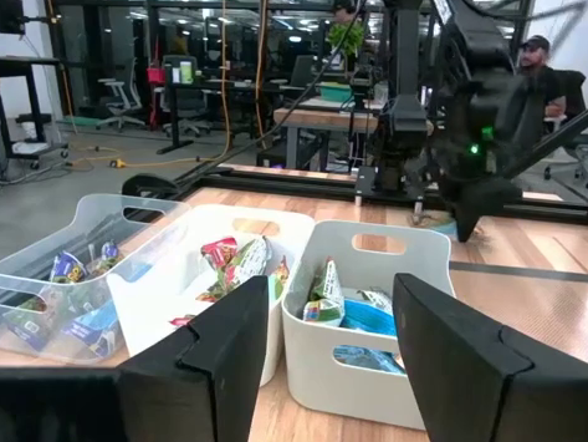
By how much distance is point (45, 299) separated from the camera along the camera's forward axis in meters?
0.306

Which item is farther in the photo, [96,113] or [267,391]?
[96,113]

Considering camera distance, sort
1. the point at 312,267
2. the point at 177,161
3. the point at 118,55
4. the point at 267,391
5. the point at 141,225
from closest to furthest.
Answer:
the point at 267,391 < the point at 312,267 < the point at 141,225 < the point at 177,161 < the point at 118,55

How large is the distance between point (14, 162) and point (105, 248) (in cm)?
380.3

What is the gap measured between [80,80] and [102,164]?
1.035 meters

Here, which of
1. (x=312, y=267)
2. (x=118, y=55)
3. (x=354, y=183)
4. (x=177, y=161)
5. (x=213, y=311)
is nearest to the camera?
(x=213, y=311)

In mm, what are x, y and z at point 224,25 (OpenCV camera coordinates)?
(-626, -1756, 3627)

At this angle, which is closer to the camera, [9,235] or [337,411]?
[337,411]

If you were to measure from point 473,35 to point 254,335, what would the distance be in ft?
1.711

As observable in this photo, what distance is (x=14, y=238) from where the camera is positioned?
227.8 cm

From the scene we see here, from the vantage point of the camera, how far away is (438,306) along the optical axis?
83 mm

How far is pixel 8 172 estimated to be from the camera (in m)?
3.271

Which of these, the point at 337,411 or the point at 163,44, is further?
the point at 163,44

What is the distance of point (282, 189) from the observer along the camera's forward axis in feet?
2.504

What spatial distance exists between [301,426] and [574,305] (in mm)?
348

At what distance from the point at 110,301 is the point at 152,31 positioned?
4044 mm

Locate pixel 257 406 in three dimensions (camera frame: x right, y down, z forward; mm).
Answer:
(-26, 135, 291)

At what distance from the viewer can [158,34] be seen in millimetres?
3749

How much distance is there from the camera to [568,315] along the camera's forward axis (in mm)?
418

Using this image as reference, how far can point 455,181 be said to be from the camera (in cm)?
53.3

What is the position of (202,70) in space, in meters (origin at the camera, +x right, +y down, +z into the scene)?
(-0.861, -1.409, 3.782)

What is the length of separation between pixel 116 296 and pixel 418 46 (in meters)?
0.565

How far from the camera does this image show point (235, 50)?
12.086 ft
